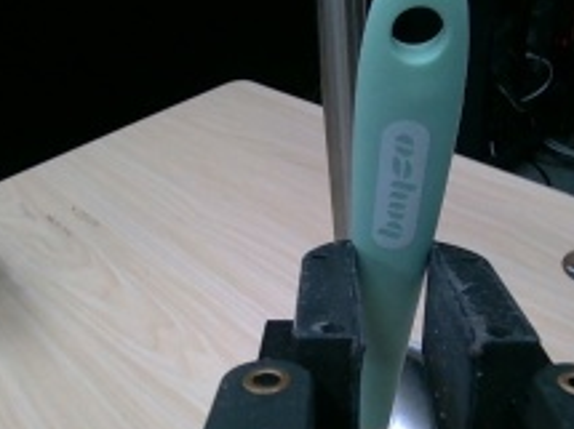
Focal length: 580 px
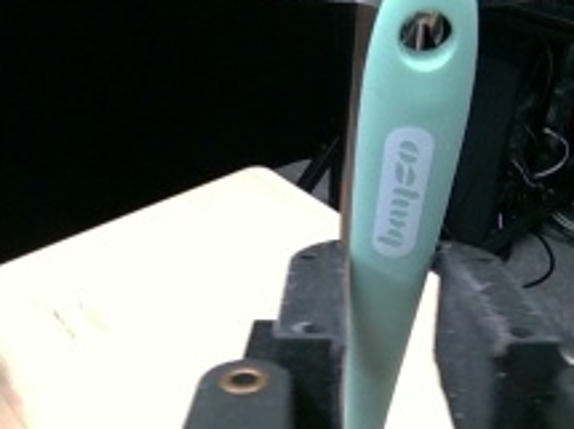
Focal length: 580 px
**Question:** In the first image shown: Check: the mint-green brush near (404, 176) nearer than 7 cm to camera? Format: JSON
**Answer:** {"answer": false}

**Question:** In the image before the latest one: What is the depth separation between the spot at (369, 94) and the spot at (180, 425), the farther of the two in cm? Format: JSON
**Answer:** {"answer_cm": 28.6}

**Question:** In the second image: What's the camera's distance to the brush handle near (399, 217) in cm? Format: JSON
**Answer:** {"answer_cm": 9.5}

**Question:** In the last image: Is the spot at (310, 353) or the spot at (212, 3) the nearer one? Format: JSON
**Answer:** {"answer": "spot at (310, 353)"}

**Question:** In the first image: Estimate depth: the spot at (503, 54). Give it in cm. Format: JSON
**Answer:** {"answer_cm": 141.5}

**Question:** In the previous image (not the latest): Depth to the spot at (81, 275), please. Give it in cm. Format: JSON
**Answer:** {"answer_cm": 50.6}

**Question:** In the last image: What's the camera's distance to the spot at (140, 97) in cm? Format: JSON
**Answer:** {"answer_cm": 135.3}

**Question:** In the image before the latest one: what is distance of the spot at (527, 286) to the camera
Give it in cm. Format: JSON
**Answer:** {"answer_cm": 42.4}

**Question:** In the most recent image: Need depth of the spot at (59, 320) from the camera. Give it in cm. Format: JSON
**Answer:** {"answer_cm": 57.6}

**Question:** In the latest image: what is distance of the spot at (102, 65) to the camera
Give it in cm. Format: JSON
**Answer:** {"answer_cm": 127.0}

